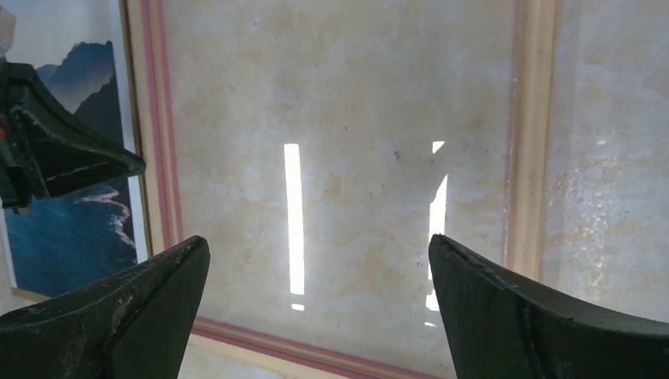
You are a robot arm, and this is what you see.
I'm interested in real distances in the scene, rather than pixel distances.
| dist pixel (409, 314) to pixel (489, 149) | 13.8 centimetres. |
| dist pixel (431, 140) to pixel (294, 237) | 14.1 centimetres. |
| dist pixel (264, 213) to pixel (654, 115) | 27.8 centimetres. |
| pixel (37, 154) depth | 27.6 centimetres. |
